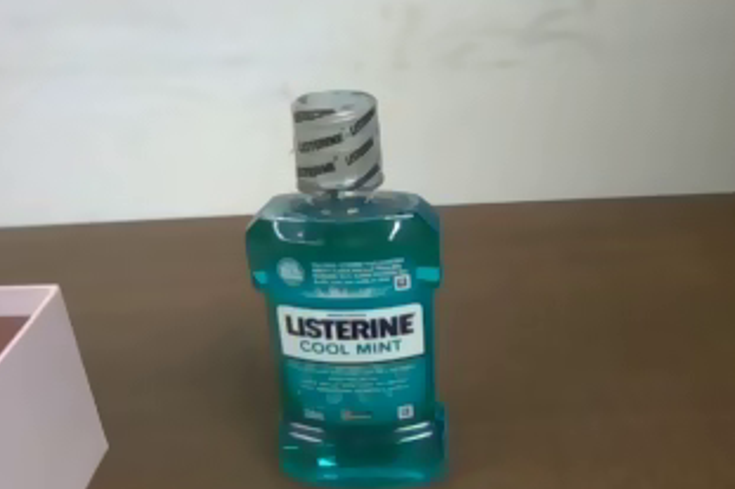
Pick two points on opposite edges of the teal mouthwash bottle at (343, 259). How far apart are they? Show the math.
Real size: about 17.3 cm
Endpoints: (339, 92), (350, 484)
Size in the image = sqrt((350 - 339)^2 + (484 - 92)^2) = 392 px
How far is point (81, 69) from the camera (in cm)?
57.4
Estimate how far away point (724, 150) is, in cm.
62.6
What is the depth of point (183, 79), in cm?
58.1
